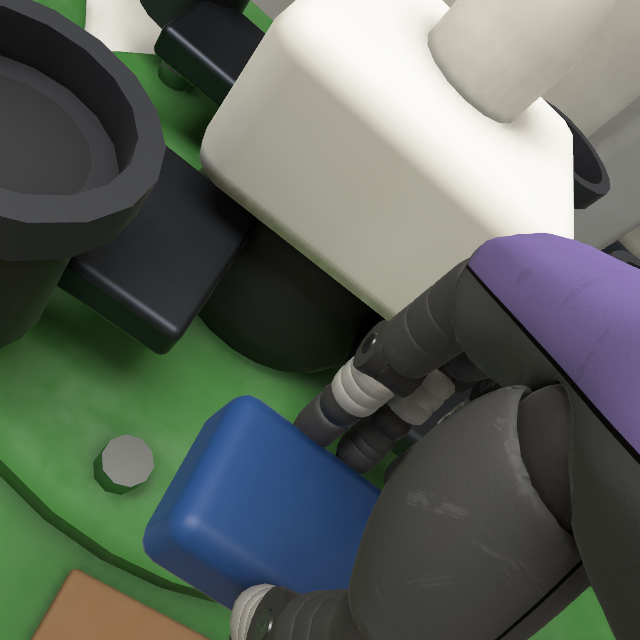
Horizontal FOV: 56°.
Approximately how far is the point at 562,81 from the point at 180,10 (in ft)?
9.828

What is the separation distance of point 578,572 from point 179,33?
0.607 m

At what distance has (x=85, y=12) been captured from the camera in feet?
2.317

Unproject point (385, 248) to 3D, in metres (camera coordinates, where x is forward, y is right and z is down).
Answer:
(0.433, 0.047, -0.052)

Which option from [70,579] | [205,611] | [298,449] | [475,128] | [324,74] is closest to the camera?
[298,449]

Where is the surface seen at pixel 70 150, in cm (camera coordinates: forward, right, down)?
(32.3, -13.5, -9.1)

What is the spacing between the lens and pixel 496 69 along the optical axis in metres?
0.392

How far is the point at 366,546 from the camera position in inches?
3.66

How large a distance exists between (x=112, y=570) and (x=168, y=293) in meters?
0.218

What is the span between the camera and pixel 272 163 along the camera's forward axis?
413 millimetres

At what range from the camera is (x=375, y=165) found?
15.41 inches

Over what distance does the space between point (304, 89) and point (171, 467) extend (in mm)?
306

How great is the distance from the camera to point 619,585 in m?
0.063

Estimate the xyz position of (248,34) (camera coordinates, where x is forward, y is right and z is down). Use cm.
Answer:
(64.3, -7.7, -30.7)

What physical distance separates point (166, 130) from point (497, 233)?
428 mm

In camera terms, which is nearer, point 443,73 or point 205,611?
point 443,73

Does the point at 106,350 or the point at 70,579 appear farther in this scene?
the point at 106,350

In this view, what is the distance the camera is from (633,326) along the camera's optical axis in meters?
0.076

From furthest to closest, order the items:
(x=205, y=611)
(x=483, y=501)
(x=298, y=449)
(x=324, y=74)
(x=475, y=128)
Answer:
(x=205, y=611) > (x=475, y=128) > (x=324, y=74) > (x=298, y=449) > (x=483, y=501)

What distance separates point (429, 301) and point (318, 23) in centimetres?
27.6

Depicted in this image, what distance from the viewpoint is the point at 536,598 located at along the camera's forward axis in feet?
0.258

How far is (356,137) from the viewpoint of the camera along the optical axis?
38.2cm

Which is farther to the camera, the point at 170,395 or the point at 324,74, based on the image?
the point at 170,395
